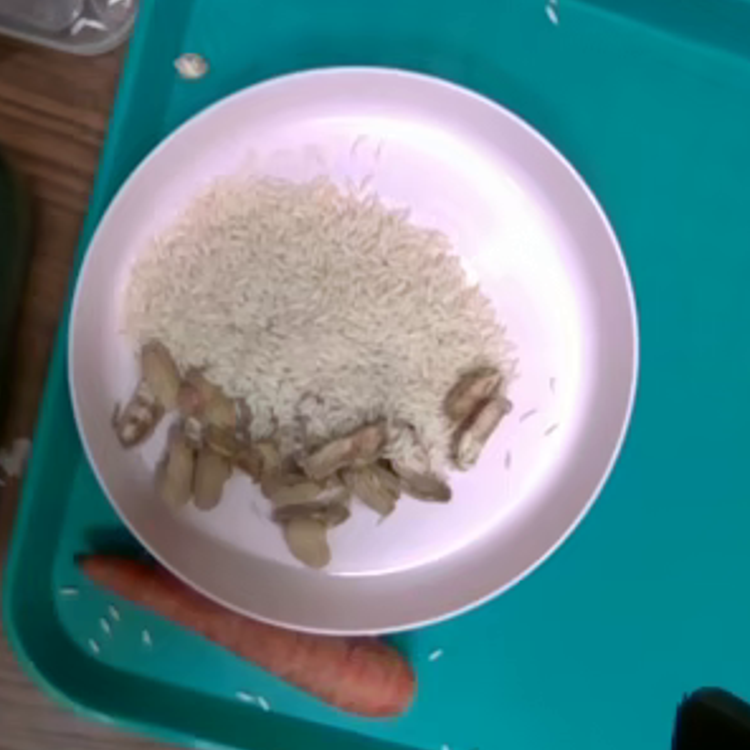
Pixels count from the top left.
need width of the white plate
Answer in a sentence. In reality, the white plate is 0.190 m wide.
